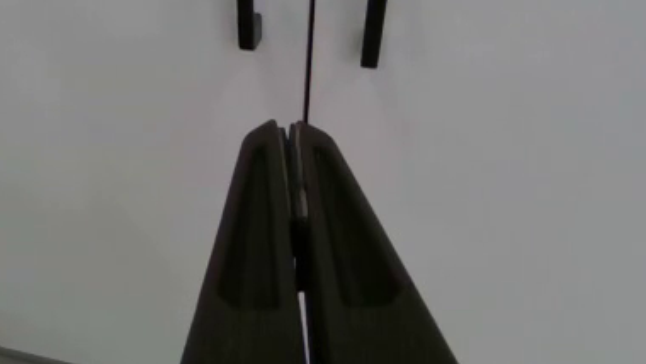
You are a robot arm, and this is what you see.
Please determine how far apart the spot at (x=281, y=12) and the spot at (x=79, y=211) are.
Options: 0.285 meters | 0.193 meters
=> 0.285 meters
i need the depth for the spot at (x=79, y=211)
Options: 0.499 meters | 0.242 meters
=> 0.499 meters
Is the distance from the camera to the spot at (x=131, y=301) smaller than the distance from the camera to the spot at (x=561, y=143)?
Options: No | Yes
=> No
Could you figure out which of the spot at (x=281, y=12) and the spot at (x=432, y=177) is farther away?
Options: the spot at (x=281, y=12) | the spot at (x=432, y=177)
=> the spot at (x=432, y=177)
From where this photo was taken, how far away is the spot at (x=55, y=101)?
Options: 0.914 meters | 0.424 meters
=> 0.424 meters
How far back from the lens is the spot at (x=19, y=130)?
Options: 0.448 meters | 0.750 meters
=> 0.448 meters
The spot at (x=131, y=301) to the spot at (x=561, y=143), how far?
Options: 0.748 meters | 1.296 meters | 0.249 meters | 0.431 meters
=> 0.431 meters
